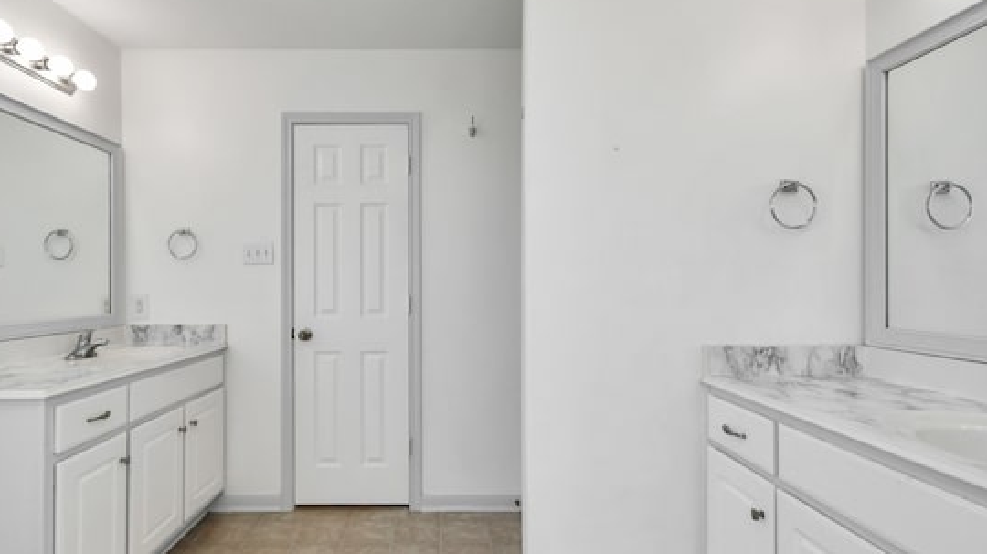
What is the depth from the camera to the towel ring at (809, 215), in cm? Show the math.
Edge pixels: (793, 179), (793, 230)
Actual size across the view ≈ 17.5 cm
Size in the image = 230 - 179 = 51 px
Focal length ≈ 550 px
Depth = focal length × actual size / size in the image = 550 × 17.5 / 51 = 188.7 cm
